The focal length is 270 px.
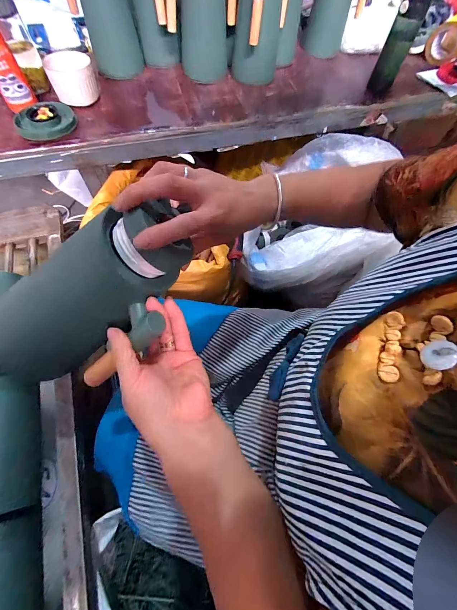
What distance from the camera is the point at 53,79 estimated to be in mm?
599

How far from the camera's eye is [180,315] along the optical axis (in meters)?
0.274

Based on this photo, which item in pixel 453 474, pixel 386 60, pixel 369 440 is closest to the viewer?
pixel 453 474

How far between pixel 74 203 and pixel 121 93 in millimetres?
890

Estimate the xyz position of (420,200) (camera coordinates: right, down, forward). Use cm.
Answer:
(20.4, -11.3, 26.8)

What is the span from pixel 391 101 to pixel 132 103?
2.476ft

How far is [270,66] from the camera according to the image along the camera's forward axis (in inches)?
36.38

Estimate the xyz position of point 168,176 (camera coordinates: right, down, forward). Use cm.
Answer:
(-5.0, -11.3, 22.0)

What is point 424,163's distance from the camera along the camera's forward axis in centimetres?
26.9

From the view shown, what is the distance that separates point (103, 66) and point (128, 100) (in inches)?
13.71

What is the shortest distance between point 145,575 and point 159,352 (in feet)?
1.660

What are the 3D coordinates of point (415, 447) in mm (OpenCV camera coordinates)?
(105, 78, 155)

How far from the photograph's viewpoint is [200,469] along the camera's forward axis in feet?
0.734

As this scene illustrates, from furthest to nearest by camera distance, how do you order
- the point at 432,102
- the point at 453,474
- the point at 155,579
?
the point at 432,102
the point at 155,579
the point at 453,474

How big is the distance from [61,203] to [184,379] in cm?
164.7

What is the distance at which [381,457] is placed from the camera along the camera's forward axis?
17.0 centimetres

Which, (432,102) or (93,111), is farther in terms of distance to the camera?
(432,102)

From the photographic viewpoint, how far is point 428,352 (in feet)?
0.578

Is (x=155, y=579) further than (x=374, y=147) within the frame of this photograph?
No

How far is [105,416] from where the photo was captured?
44.0 cm

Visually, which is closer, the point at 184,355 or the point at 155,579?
the point at 184,355

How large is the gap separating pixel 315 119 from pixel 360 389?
0.783 m

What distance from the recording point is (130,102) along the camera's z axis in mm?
696
